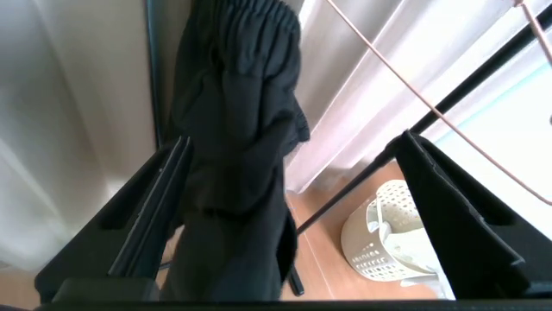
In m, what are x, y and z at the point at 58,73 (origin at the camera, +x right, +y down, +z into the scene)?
(-0.299, -0.113, 0.382)

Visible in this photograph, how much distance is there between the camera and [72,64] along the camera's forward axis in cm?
37.7

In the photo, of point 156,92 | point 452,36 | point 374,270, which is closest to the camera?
point 156,92

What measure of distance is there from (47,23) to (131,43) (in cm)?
8.8

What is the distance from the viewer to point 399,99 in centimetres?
80.3

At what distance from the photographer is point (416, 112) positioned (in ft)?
2.918

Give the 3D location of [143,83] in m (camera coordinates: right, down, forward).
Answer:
(-0.202, -0.112, 0.431)

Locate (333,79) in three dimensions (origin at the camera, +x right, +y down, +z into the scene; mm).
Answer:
(134, -174, 632)

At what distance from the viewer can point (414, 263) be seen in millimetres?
1045

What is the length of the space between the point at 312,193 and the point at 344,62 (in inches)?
34.88

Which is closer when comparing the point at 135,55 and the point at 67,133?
the point at 135,55

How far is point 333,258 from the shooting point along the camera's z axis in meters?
1.223

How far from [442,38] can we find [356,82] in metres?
0.193

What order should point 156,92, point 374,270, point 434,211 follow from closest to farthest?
point 434,211
point 156,92
point 374,270

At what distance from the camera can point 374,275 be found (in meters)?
1.142

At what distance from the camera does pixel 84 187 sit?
2.132 feet

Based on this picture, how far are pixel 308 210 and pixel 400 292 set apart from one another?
0.529m

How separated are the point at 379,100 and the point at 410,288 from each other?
35.92 inches

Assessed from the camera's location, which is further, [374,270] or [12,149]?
[374,270]

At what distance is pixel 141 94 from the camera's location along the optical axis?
17.74 inches

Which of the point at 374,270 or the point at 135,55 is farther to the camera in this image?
the point at 374,270

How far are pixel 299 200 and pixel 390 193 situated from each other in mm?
408

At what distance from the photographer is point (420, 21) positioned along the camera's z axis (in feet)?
1.720
